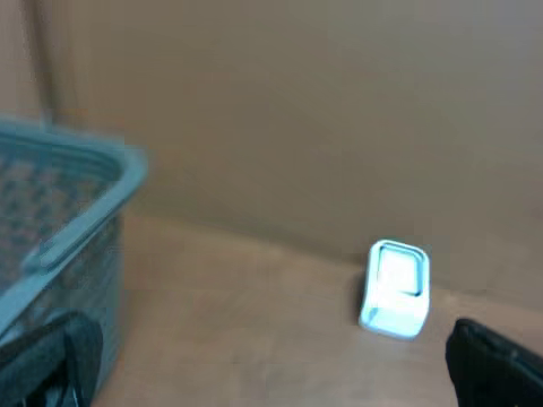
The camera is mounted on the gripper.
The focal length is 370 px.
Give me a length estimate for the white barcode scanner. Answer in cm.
roughly 14.7 cm
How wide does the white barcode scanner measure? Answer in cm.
roughly 9.8 cm
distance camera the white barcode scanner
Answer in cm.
roughly 54.8 cm
